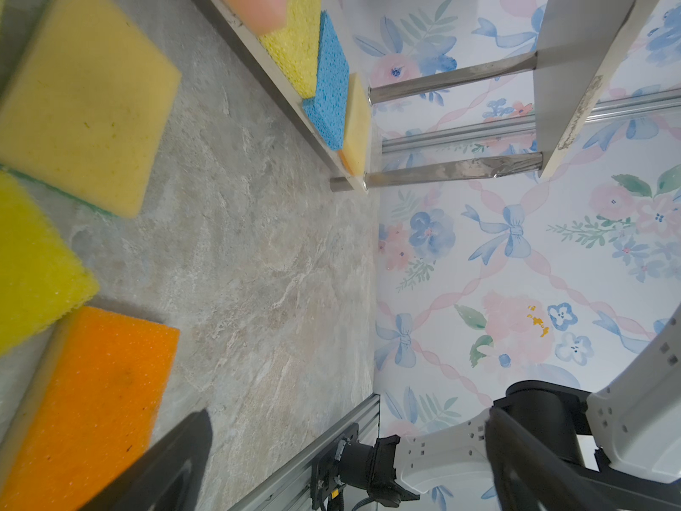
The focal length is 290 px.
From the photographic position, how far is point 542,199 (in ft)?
2.492

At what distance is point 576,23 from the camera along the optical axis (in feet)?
0.937

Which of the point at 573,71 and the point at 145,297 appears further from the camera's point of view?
the point at 573,71

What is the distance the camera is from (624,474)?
0.251 metres

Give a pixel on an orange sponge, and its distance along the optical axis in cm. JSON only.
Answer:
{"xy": [91, 398], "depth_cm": 16.8}

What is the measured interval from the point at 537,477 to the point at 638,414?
272mm

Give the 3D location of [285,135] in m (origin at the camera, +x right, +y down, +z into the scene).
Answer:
(-0.075, -0.153, 0.398)

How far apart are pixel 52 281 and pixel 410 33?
706mm

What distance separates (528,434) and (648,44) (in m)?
0.885

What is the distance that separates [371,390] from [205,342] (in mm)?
579

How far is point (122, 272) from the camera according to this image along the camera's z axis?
0.203 metres

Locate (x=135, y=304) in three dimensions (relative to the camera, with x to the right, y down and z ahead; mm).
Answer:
(-149, 34, 210)

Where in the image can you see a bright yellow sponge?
(3, 274)

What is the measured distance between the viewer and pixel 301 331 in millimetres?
426

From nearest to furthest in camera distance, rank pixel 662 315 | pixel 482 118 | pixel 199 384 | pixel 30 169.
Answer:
pixel 30 169
pixel 199 384
pixel 662 315
pixel 482 118

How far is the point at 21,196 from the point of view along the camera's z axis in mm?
146

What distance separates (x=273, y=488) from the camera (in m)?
0.351

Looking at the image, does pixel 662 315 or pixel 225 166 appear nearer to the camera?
pixel 225 166

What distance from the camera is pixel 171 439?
0.252 feet
